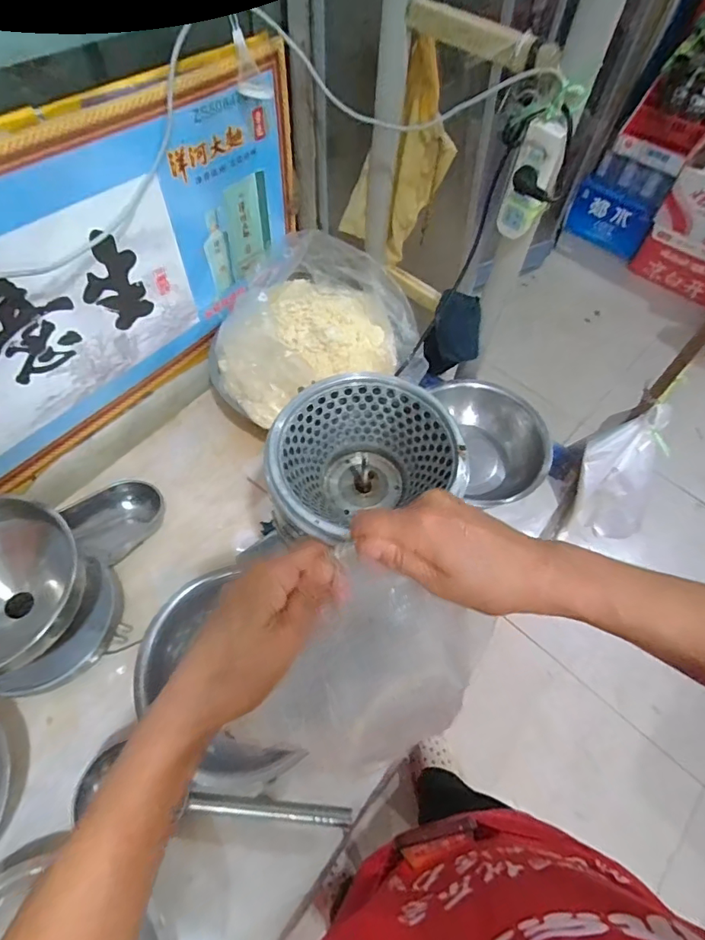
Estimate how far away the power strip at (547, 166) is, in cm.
75.7
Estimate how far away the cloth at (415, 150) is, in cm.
96.5
